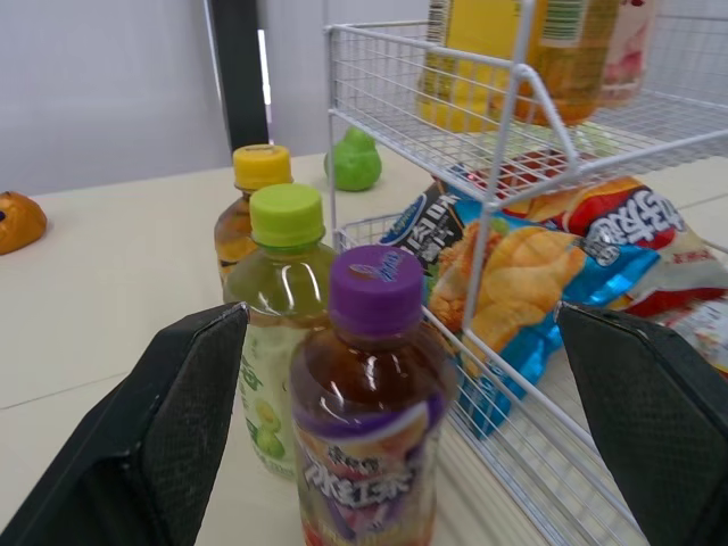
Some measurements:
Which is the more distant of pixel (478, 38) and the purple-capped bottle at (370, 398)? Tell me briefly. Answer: Probably pixel (478, 38).
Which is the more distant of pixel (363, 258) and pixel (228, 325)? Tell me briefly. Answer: Probably pixel (363, 258).
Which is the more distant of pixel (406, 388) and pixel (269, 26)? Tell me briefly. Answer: Probably pixel (269, 26).
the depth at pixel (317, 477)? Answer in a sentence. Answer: I'd say 6.3 inches.
